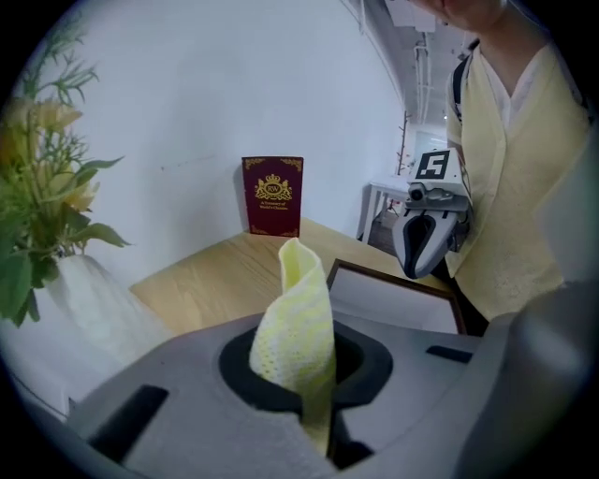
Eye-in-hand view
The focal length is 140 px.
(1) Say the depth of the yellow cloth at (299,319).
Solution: 2.7 in
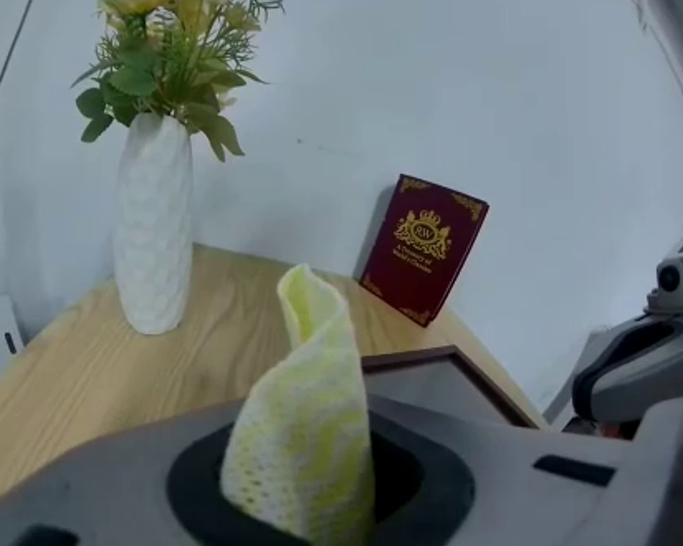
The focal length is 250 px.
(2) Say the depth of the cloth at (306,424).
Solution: 2.8 in
